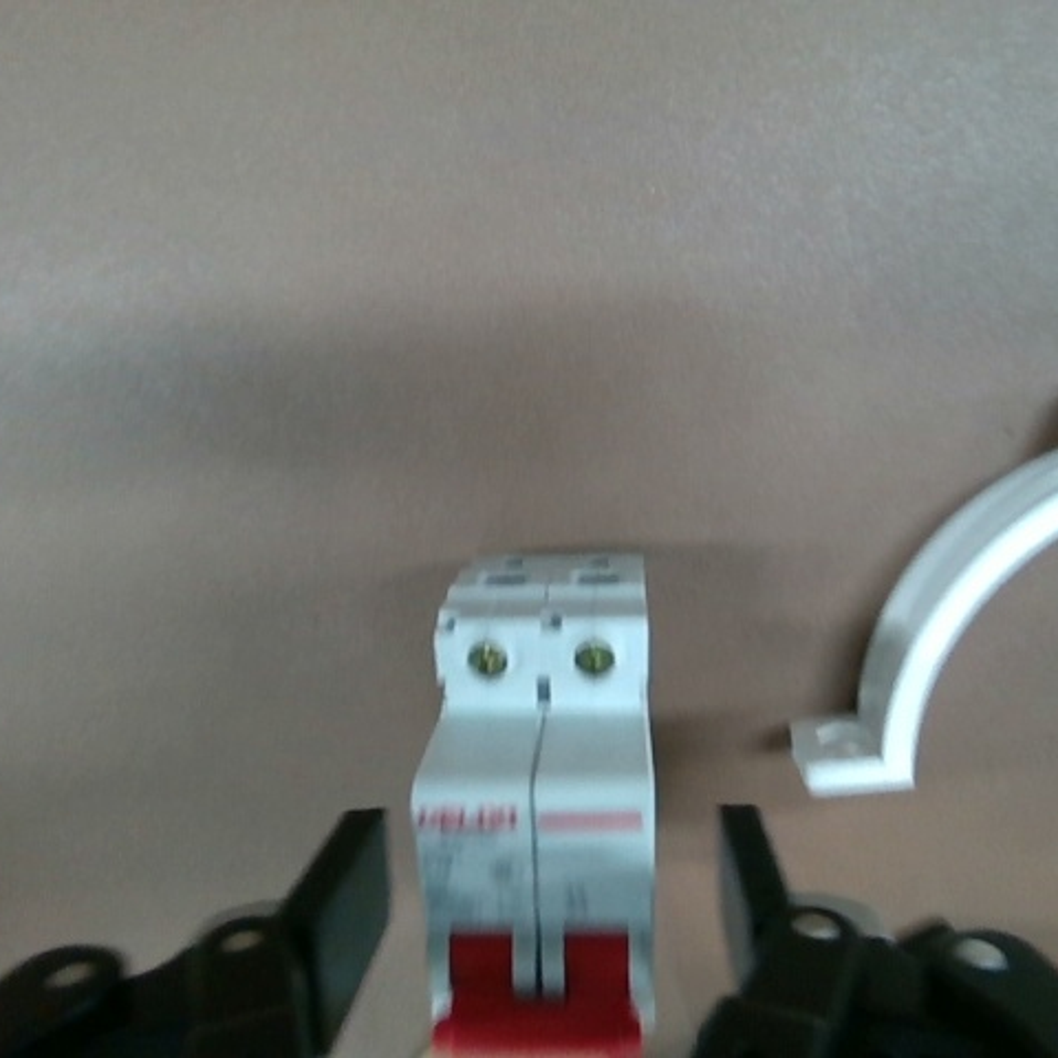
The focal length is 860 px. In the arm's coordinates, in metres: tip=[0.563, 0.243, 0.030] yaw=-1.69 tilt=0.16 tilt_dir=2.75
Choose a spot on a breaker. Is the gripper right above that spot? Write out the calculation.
Breaker: at (541, 805)
Spot straight below the gripper: (550, 842)
Offset right in the picture ≈ 0.002 m
Offset up in the picture ≈ 0.029 m
Picture right, in the arm's axes = (cos(yaw), sin(yaw)) = (cos(-1.69), sin(-1.69)) = (-0.119, -0.993)
Picture up, in the arm's axes = (-sin(yaw), cos(yaw)) = (0.993, -0.119)
Move = offset right × picture right + offset up × picture up = 0.002 × (-0.119, -0.993) + 0.029 × (0.993, -0.119) = (0.029, -0.005) m
Goal = tip + move = (0.563, 0.243) + (0.029, -0.005) = (0.592, 0.238) m
Length of the move = √(0.029² + (-0.005)²) = 0.029 m
Lined up (within 0.02 m)? 0.029 ≥ 0.02, so no
